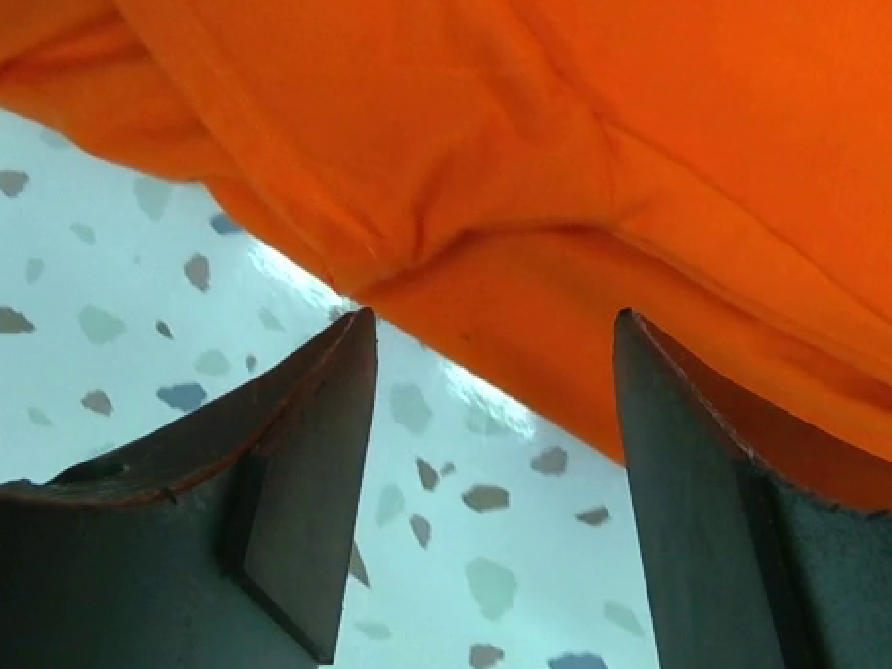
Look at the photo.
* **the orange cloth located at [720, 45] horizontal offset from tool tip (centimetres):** right 6
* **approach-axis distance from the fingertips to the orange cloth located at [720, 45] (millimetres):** 90
